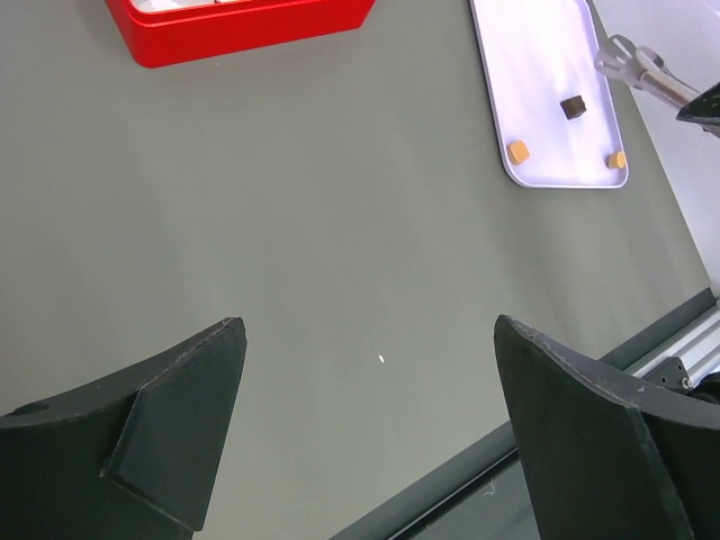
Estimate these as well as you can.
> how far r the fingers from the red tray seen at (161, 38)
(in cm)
Approx. 33.7 centimetres.
